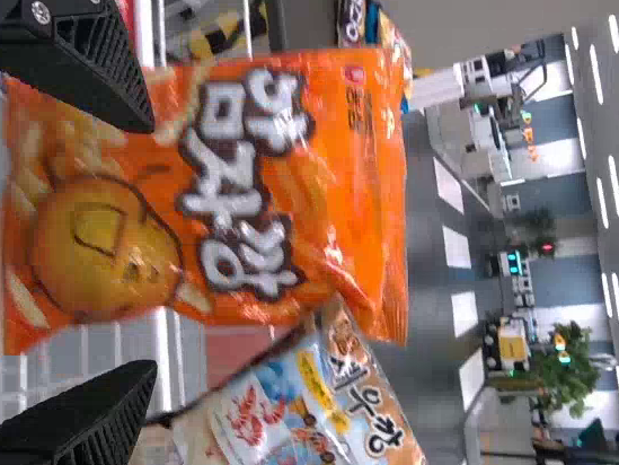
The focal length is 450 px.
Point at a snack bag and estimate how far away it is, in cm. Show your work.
Location: (257, 207)
Opposite edges: (2, 207), (403, 195)
Size in pixels = √((403 - 2)² + (207 - 195)²) = 401 px
Actual size ≈ 21.0 cm
Depth = focal length × actual size / size in pixels = 450 × 21.0 / 401 = 23.6 cm
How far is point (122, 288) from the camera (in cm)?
22.4
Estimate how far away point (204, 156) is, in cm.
22.5
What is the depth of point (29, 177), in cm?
22.3
